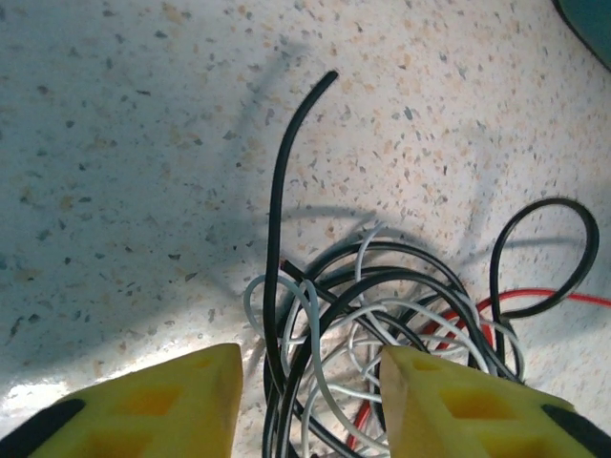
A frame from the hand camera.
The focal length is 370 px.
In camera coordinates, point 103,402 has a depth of 6.3 centimeters.
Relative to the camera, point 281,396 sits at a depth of 11.1 centimeters.
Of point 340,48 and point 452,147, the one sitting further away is point 452,147.
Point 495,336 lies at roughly 17.1 centimeters from the camera.
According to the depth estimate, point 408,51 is 12.9 centimeters from the camera.
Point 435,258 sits 15.3 centimeters from the camera.
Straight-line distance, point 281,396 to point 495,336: 11.3 centimeters.
